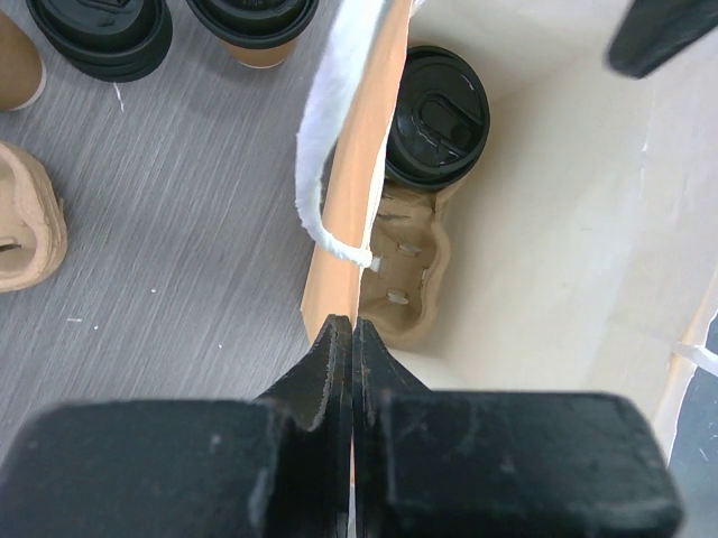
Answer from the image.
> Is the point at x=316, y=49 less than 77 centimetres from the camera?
yes
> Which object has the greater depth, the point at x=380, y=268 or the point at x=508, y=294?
the point at x=380, y=268
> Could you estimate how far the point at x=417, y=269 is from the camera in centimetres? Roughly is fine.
about 38 centimetres
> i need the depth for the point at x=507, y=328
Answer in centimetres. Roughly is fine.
about 29 centimetres
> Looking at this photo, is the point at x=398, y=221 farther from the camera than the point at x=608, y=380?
yes
